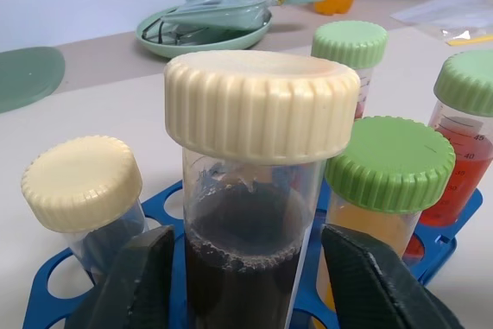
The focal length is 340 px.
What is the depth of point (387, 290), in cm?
6.7
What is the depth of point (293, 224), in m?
0.068
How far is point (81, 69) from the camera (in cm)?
45.5
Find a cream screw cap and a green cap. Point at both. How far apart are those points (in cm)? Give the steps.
Cream screw cap: pixel (83, 183), depth ≈ 9.9 cm
Green cap: pixel (395, 164), depth ≈ 9.4 cm
Gap in the image plane ≈ 8.8 cm
Depth gap = 9.9 - 9.4 = 0.5 cm
Total distance = sqrt(gap in the image plane^2 + depth gap^2) = sqrt(8.8^2 + 0.5^2) = 8.8 cm
